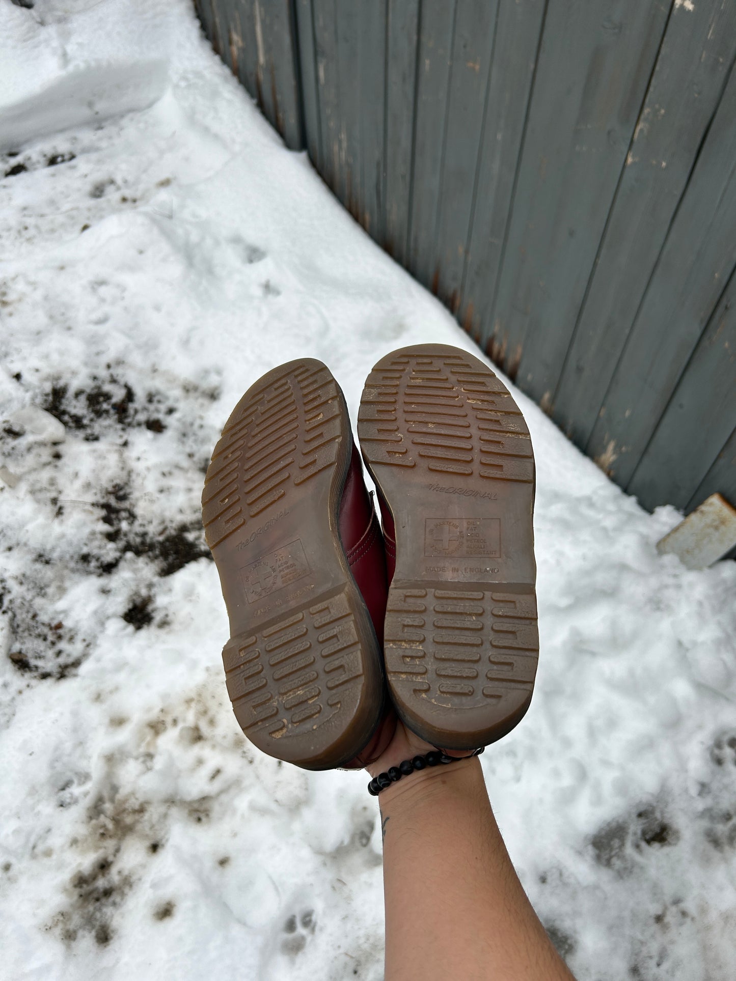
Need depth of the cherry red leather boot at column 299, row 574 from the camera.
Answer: 50.9 cm.
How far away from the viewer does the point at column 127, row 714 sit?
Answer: Estimated at 63.8 cm.
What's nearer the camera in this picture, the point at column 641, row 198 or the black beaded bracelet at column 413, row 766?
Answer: Pretty sure it's the black beaded bracelet at column 413, row 766.
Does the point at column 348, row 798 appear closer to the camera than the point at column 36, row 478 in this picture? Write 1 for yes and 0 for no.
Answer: 1
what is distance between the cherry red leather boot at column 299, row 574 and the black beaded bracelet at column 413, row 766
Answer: The distance is about 13.1 cm.
